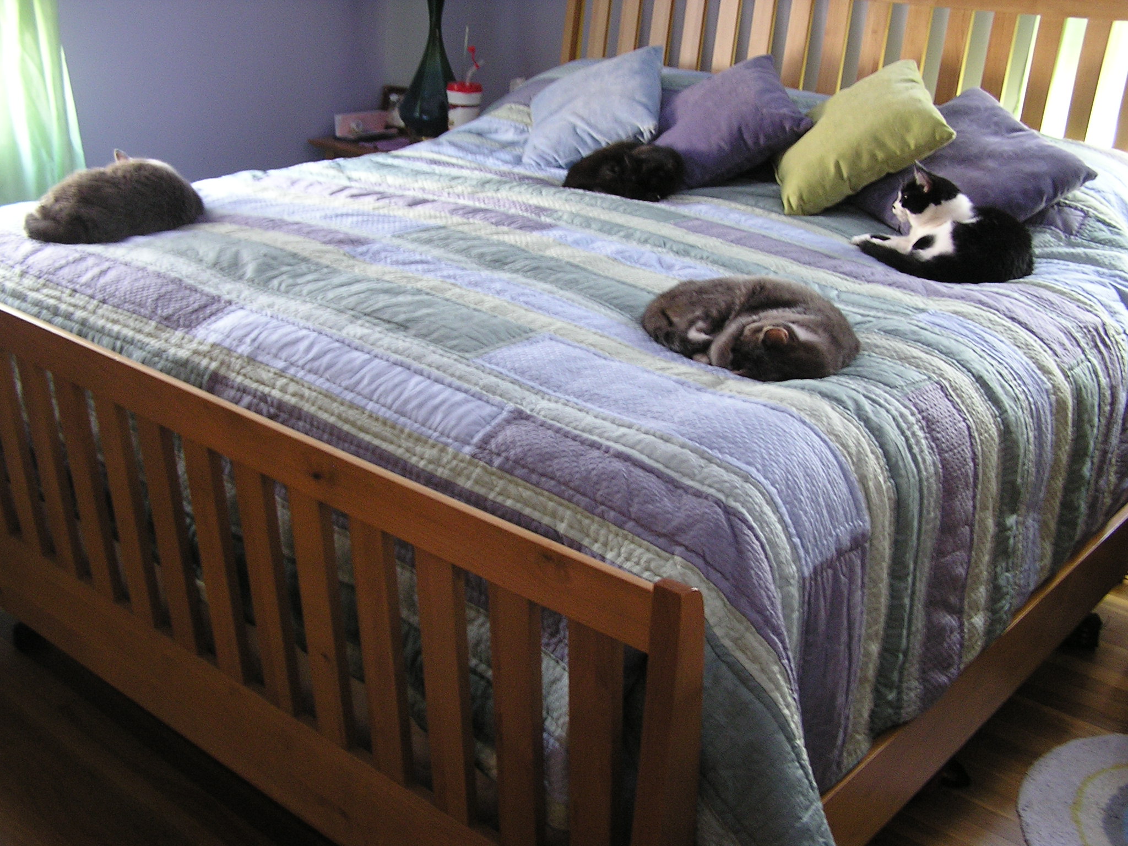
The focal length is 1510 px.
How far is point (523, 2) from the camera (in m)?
4.607
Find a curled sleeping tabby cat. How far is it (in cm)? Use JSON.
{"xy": [753, 326], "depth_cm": 242.2}
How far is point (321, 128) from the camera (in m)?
4.704
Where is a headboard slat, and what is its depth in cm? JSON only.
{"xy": [1088, 78], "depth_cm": 338.2}
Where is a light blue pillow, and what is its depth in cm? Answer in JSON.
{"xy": [596, 108], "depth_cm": 363.5}
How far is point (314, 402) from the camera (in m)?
2.327
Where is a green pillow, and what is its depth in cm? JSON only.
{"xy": [862, 137], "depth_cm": 323.9}
